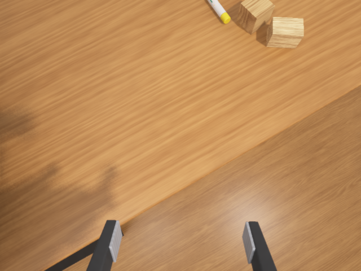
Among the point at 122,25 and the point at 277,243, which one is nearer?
the point at 122,25

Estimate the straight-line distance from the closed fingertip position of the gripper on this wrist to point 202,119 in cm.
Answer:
24.9

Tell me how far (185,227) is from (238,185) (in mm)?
328

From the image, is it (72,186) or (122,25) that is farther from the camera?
(122,25)

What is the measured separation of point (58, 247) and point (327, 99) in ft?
1.464

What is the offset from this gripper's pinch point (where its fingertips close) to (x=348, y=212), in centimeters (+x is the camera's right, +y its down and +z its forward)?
(78.5, 31.2, 96.9)

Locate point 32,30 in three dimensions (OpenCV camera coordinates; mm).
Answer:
(-265, -188, 417)

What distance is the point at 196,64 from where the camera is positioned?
0.383 m

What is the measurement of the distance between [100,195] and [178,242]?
87.2 cm

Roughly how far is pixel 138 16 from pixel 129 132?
213 mm

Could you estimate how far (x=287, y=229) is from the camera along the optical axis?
108.6cm

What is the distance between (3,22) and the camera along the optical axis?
0.425 m

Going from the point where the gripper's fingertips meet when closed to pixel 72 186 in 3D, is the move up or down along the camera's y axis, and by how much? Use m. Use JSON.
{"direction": "down", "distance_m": 0.026}

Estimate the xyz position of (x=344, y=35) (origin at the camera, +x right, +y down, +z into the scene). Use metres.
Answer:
(0.268, -0.163, 0.382)

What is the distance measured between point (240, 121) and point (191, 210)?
0.866 metres

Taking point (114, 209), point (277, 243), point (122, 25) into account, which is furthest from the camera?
point (277, 243)

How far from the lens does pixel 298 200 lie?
43.91 inches

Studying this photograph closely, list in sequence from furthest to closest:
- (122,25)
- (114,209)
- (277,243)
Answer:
1. (277,243)
2. (122,25)
3. (114,209)

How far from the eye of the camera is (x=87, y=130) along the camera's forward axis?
363 mm

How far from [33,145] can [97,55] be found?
178mm

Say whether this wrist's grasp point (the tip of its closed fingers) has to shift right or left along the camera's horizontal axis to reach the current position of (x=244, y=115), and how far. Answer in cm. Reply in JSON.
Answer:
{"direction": "right", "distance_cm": 9.7}

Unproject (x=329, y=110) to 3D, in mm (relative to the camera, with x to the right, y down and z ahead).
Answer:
(778, -131, 1220)

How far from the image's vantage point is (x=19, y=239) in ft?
1.074

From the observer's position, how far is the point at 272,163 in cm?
116.6

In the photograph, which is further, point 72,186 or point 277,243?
point 277,243

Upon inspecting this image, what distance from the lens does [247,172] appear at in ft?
3.810

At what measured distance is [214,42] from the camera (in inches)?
15.41
